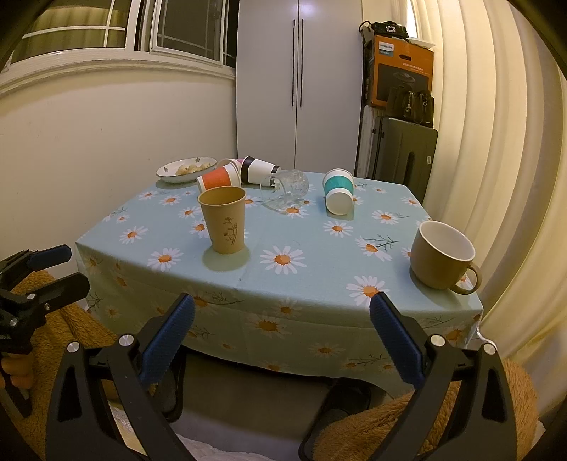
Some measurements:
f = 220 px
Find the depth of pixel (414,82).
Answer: It's roughly 964 mm from the lens.
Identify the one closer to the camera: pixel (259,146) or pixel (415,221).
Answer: The closer one is pixel (415,221).
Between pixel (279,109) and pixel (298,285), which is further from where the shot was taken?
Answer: Pixel (279,109).
